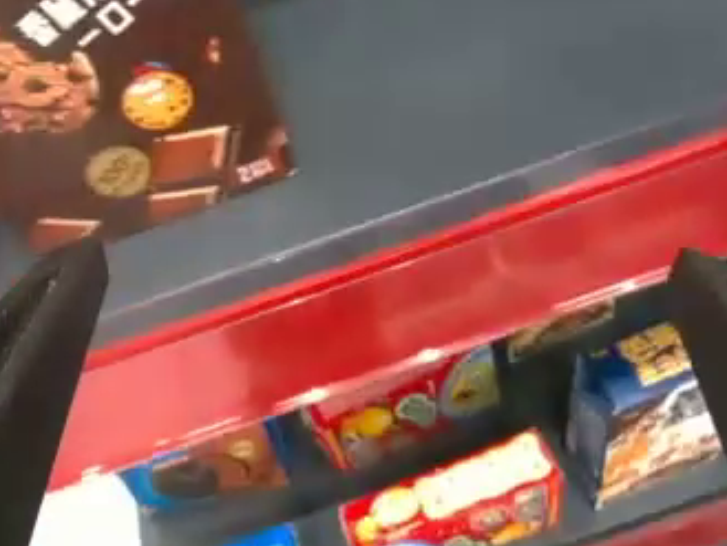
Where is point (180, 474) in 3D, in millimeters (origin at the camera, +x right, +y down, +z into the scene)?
(-135, 149, 523)

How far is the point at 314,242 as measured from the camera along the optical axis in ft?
0.67

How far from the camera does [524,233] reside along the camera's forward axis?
0.21 meters

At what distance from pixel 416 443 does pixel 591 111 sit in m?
0.37

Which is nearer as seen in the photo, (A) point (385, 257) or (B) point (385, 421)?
(A) point (385, 257)

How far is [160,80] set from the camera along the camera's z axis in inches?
7.32

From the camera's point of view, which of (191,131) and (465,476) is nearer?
(191,131)

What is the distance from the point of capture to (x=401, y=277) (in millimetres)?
203

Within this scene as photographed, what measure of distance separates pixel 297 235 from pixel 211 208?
32 mm

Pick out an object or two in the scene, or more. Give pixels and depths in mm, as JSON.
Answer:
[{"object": "brown cookie box", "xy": [43, 56], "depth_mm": 172}]

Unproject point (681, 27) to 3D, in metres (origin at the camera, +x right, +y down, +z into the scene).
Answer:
(0.100, -0.077, 0.237)

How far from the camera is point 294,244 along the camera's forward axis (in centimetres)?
20.6

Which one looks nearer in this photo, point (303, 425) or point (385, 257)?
point (385, 257)

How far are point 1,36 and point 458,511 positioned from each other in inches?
14.79

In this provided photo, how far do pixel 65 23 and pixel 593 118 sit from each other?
0.481ft

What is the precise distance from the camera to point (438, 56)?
247 mm

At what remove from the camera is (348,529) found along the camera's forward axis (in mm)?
454

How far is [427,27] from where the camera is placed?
258 millimetres
